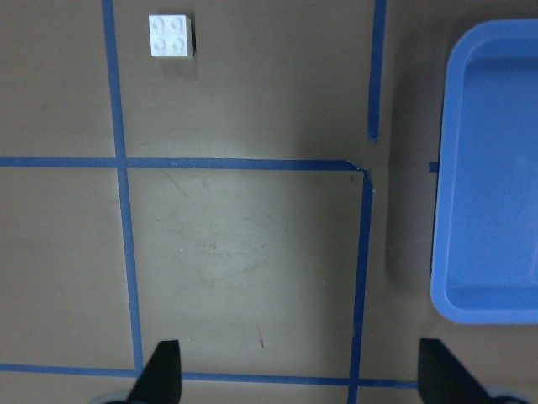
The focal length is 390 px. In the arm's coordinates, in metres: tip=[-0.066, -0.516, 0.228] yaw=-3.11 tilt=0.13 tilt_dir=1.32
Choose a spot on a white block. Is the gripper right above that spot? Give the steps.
White block: at (171, 34)
Going straight down, the gripper lands at: (293, 206)
Offset right in the image ≈ -0.103 m
Offset up in the image ≈ 0.158 m
Image right, in the arm's axes = (cos(yaw), sin(yaw)) = (cos(-3.11), sin(-3.11)) = (-1.000, -0.032)
Image up, in the arm's axes = (-sin(yaw), cos(yaw)) = (0.032, -1.000)
Move = offset right × image right + offset up × image up = -0.103 × (-1.000, -0.032) + 0.158 × (0.032, -1.000) = (0.108, -0.155) m
Target = tip + move = (-0.066, -0.516) + (0.108, -0.155) = (0.042, -0.671) m
Length of the move = √(0.108² + (-0.155)²) = 0.189 m
Lined up (within 0.02 m)? 0.189 ≥ 0.02, so no
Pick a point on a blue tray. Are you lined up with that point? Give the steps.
Blue tray: at (484, 273)
Going straight down, the gripper lands at: (293, 206)
Offset right in the image ≈ 0.193 m
Offset up in the image ≈ -0.072 m
Image right, in the arm's axes = (cos(yaw), sin(yaw)) = (cos(-3.11), sin(-3.11)) = (-1.000, -0.032)
Image up, in the arm's axes = (-sin(yaw), cos(yaw)) = (0.032, -1.000)
Move = offset right × image right + offset up × image up = 0.193 × (-1.000, -0.032) + (-0.072) × (0.032, -1.000) = (-0.195, 0.066) m
Target = tip + move = (-0.066, -0.516) + (-0.195, 0.066) = (-0.261, -0.450) m
Length of the move = √((-0.195)² + 0.066²) = 0.206 m
Lined up (within 0.02 m)? 0.206 ≥ 0.02, so no
